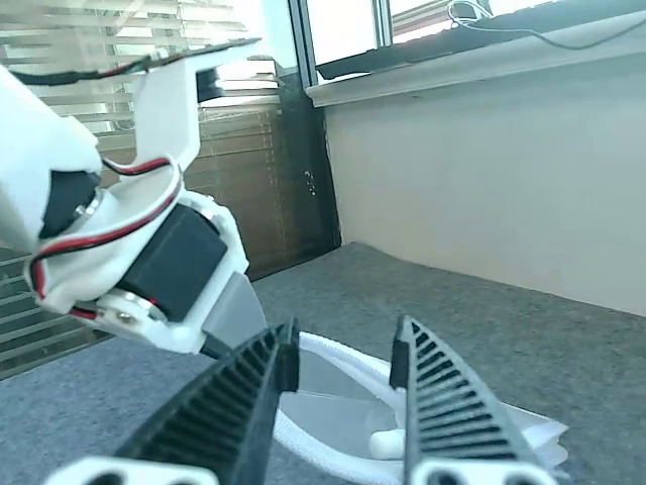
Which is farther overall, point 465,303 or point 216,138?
point 216,138

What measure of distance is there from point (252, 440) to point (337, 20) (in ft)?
2.215

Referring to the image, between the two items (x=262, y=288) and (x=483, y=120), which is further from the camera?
(x=262, y=288)

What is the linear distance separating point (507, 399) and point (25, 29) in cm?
58.6

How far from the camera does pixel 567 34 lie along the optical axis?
358 mm

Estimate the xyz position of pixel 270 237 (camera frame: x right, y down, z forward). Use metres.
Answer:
(-0.099, -0.007, 0.692)

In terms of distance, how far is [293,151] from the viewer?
68.6 centimetres

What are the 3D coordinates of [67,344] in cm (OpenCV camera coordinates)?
(-32.6, 12.3, 55.6)

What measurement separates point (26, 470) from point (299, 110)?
1.725 feet

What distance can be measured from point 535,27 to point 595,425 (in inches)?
12.19

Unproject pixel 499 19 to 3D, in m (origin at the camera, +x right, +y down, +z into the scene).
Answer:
(0.141, -0.192, 0.394)

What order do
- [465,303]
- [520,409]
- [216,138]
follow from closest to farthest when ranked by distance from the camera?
[520,409]
[465,303]
[216,138]

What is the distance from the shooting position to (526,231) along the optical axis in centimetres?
49.1

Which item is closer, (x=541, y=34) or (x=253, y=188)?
(x=541, y=34)

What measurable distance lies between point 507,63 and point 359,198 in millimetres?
312

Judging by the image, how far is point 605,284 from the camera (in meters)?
0.449

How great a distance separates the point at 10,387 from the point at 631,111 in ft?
2.150

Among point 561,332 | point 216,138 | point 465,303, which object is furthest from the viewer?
point 216,138

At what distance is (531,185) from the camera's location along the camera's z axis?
467 millimetres

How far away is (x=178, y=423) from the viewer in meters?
0.085

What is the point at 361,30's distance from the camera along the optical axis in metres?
0.686

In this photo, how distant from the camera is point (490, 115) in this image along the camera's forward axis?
47.1 cm

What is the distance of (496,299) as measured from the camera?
511mm
